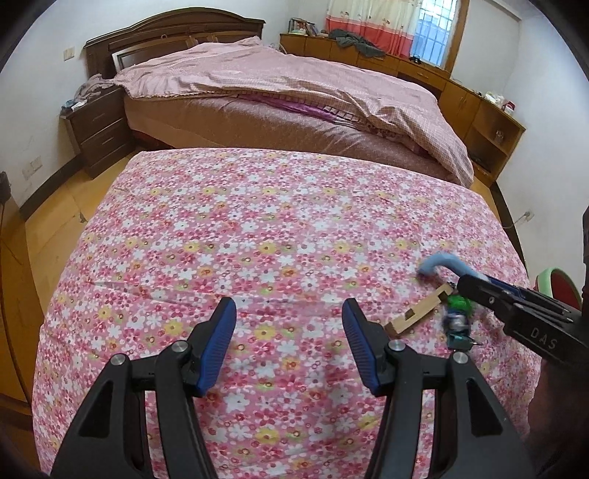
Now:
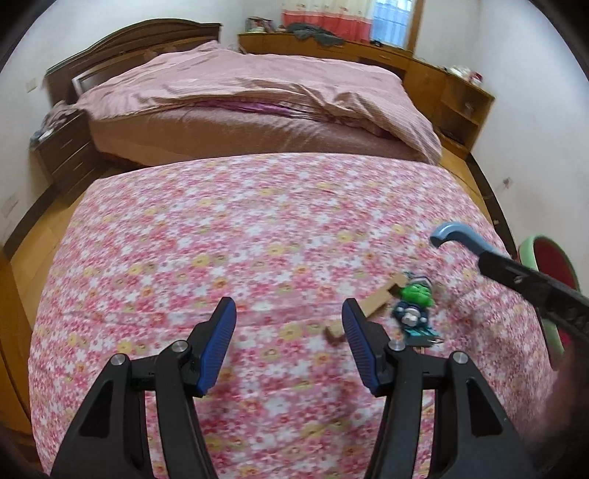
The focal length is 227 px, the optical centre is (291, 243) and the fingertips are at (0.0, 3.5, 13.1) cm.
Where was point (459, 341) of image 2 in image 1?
[487, 350]
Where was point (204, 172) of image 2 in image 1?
[265, 161]
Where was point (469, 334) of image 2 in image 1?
[496, 346]
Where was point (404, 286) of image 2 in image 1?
[449, 294]
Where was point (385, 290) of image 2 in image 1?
[435, 296]
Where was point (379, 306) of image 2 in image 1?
[429, 310]
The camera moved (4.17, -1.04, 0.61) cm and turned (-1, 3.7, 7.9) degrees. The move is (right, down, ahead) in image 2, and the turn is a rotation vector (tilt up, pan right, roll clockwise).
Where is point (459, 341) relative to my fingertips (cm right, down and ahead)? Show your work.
Same point in image 1: (487, 350)
Lens distortion: too large to triangulate
Depth ≈ 13.3 cm
Right of the camera ≈ 13.5 cm
Down from the camera ≈ 7.9 cm
From the fingertips = (right, down, depth) − fingertips = (13.5, 7.9, 13.3) − (0.0, 3.5, 13.1) = (13.5, 4.4, 0.2) cm
Between the fingers? no
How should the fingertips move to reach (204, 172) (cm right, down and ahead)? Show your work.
Same point in image 1: (265, 161)
Lens distortion: too large to triangulate
Depth ≈ 23.8 cm
Right of the camera ≈ -10.0 cm
Down from the camera ≈ -8.2 cm
From the fingertips = (right, down, depth) − fingertips = (-10.0, -8.2, 23.8) − (0.0, 3.5, 13.1) = (-10.0, -11.7, 10.7) cm
Between the fingers? no
